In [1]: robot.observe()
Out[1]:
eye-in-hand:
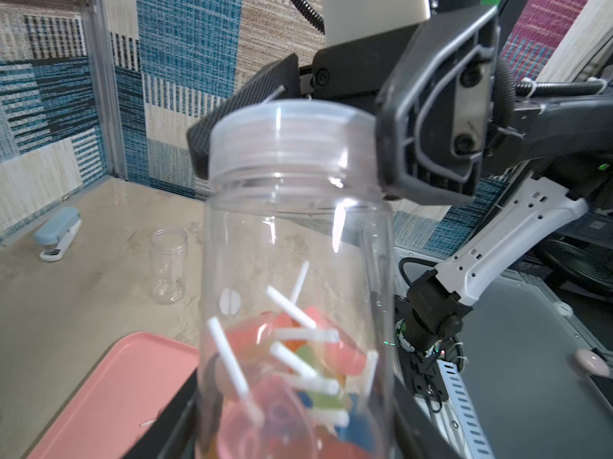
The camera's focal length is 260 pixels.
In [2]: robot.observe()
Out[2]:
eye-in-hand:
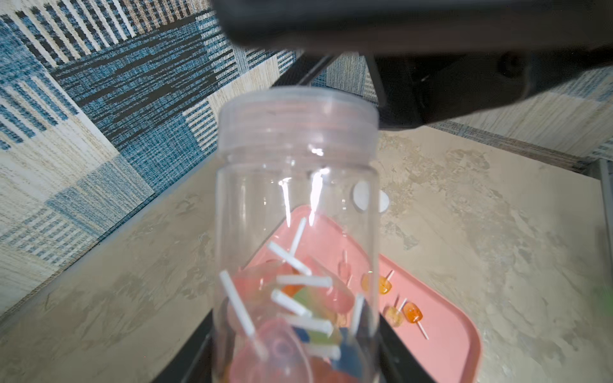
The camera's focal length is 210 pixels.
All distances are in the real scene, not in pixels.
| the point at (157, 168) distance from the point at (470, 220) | 0.629 metres |
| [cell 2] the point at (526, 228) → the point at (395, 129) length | 0.430 metres |
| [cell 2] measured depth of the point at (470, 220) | 0.373 metres |
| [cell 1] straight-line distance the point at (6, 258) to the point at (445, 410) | 0.756 metres |
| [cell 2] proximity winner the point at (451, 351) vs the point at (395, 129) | the point at (395, 129) |
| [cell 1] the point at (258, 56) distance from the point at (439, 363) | 0.666 metres |
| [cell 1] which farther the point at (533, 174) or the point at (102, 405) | the point at (533, 174) |
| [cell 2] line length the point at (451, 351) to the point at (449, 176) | 0.293 metres |
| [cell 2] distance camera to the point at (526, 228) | 0.356 metres |
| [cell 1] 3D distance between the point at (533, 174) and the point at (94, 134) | 0.866 metres |
